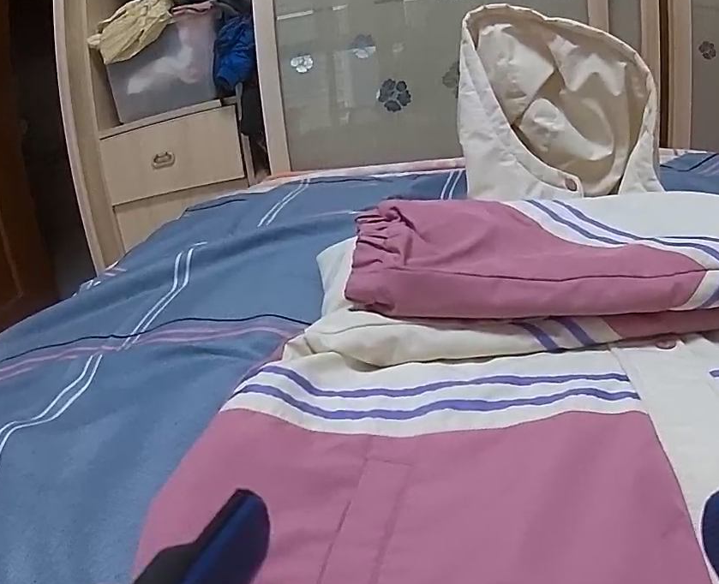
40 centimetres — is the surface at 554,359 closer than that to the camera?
Yes.
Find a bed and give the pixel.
55,415
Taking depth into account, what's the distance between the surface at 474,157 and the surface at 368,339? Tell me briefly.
My estimate is 28.4 centimetres.
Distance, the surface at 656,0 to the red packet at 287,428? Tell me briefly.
This image doesn't seem to have a red packet in it.
